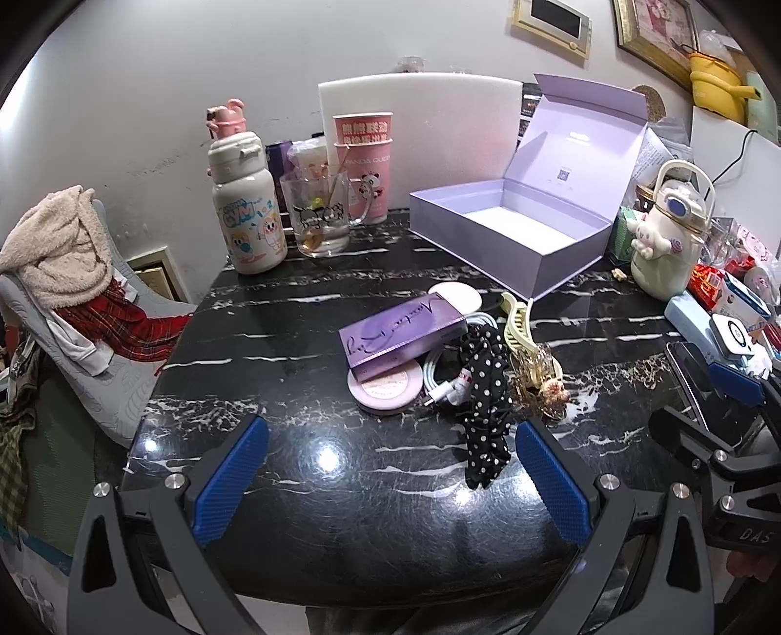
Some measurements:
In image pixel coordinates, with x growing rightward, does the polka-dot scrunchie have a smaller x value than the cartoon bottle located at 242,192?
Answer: No
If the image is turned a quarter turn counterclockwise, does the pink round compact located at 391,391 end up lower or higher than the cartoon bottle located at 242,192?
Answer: Higher
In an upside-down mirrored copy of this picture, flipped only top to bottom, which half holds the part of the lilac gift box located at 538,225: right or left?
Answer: Right
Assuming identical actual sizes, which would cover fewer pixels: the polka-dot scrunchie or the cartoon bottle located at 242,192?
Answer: The cartoon bottle
